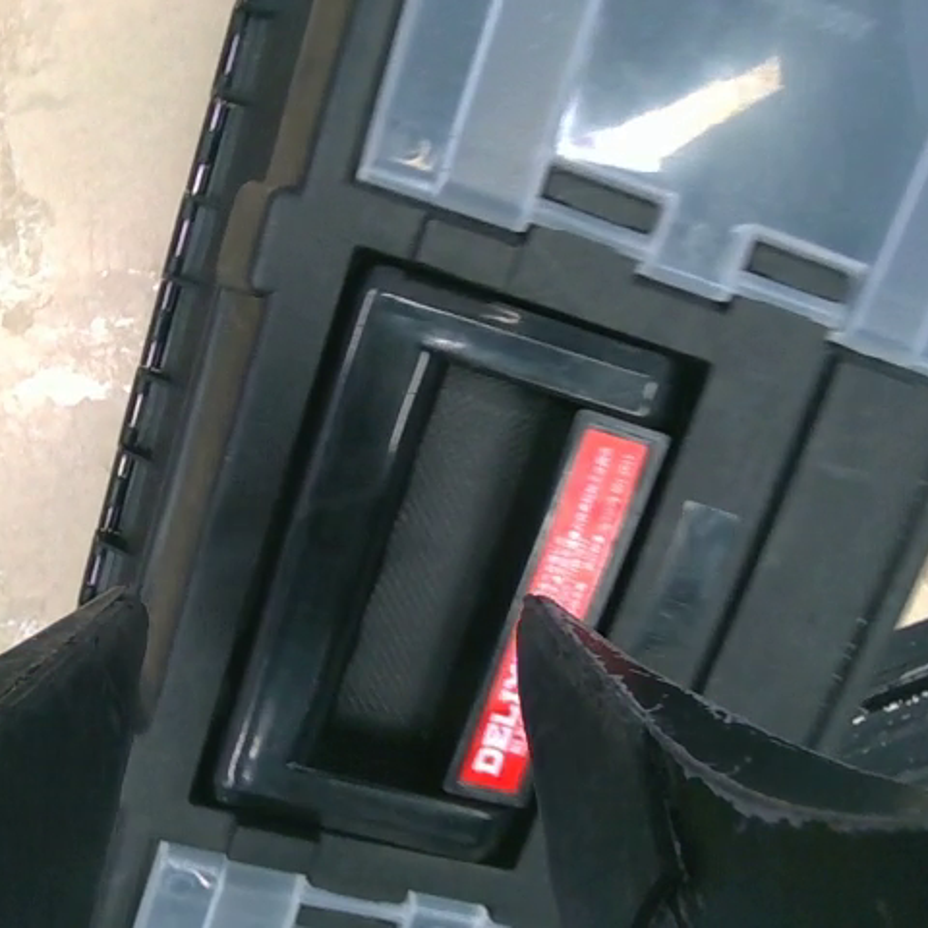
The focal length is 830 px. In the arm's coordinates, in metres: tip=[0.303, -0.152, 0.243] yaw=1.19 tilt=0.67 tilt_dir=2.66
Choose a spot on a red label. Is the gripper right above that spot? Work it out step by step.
Red label: pixel (606, 468)
Spot straight below the gripper: (325, 561)
Gap right in the picture ≈ 0.059 m
Gap up in the picture ≈ 0.020 m
Picture right, in the arm's axes = (cos(yaw), sin(yaw)) = (cos(1.19), sin(1.19)) = (0.372, 0.928)
Picture up, in the arm's axes = (-sin(yaw), cos(yaw)) = (-0.928, 0.372)
Move = gap right × picture right + gap up × picture up = 0.059 × (0.372, 0.928) + 0.020 × (-0.928, 0.372) = (0.003, 0.062) m
Target = tip + move = (0.303, -0.152) + (0.003, 0.062) = (0.306, -0.090) m
Distance to move = √(0.003² + 0.062²) = 0.062 m
Lined up (within 0.02 m)? 0.062 ≥ 0.02, so no
